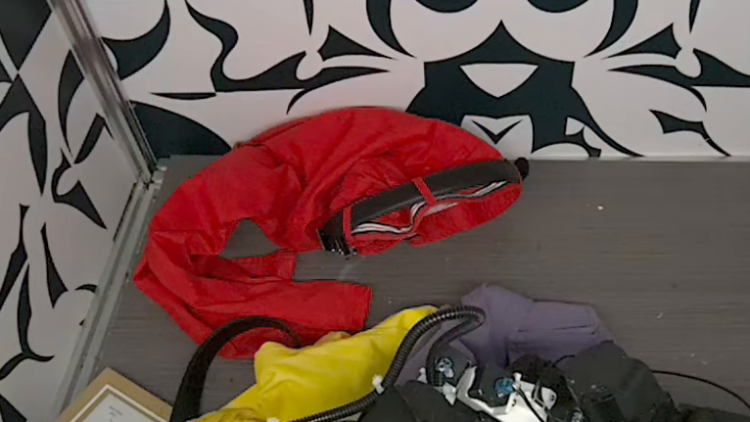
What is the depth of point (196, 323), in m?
0.995
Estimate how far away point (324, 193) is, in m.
1.062
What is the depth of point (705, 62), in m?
1.129
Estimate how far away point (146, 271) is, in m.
0.983
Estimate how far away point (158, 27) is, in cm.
107.1
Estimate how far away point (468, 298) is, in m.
0.985
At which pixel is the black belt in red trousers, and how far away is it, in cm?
(336, 235), 103.1 cm
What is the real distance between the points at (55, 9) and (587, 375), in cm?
88.1
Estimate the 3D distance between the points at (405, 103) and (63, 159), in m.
0.502
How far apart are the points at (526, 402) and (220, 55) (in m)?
0.747
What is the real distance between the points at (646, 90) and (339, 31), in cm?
48.0
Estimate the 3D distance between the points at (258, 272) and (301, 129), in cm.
24.2
